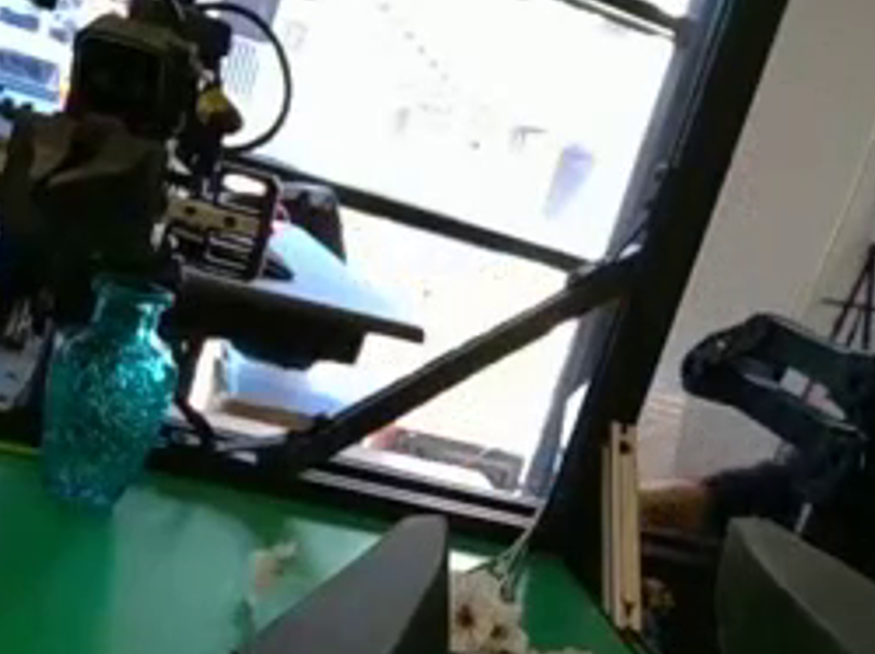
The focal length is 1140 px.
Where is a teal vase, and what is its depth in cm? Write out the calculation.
Position in the image: (110, 386)
Edge pixels: (46, 388), (171, 400)
Size in the image = √((171 - 46)² + (400 - 388)²) = 126 px
Physical size ≈ 7.5 cm
Depth = focal length × physical size / size in the image = 1140 × 7.5 / 126 = 67.9 cm
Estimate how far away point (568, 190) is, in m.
3.635
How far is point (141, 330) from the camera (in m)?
0.693
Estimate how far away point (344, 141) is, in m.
3.514
